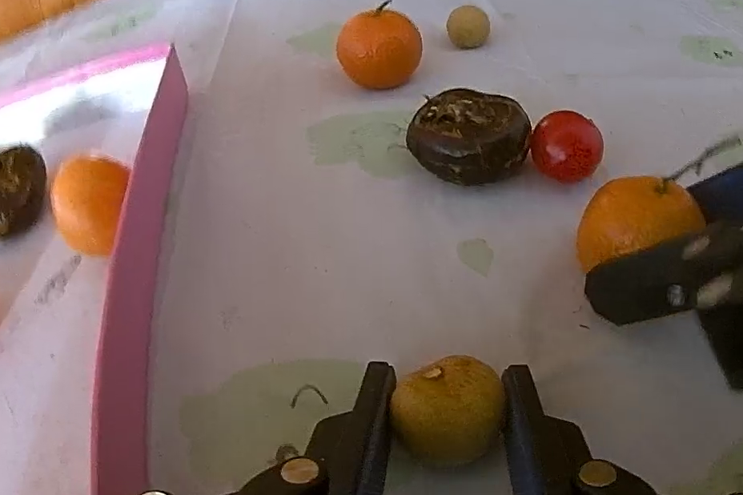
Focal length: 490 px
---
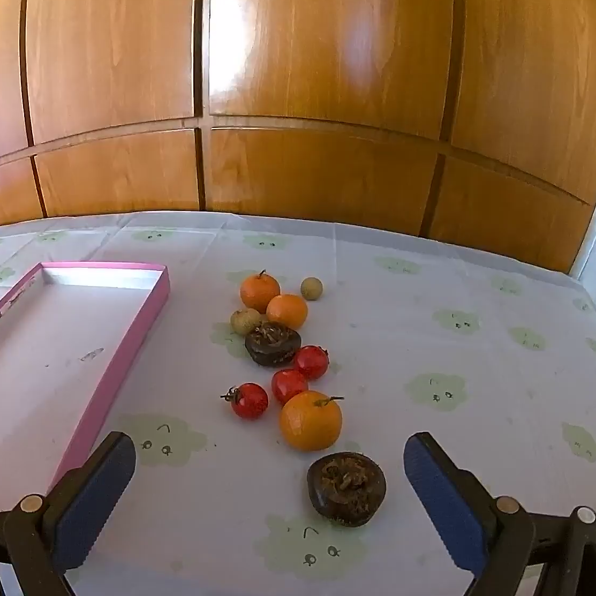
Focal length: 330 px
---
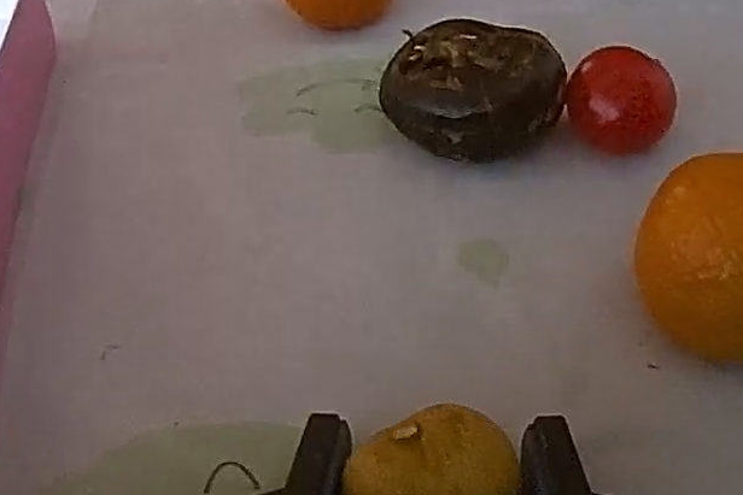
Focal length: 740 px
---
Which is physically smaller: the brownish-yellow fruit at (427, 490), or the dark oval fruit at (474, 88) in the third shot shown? brownish-yellow fruit
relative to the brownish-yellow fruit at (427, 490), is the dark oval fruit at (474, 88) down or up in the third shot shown up
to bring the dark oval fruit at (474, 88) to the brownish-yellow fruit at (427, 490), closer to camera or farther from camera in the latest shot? closer
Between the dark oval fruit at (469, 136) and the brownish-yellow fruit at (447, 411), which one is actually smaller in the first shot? brownish-yellow fruit
